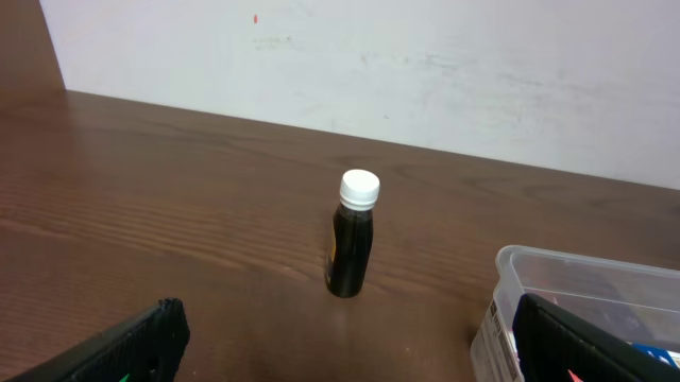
the dark bottle at pixel <359, 186> width, estimated	0.03 meters
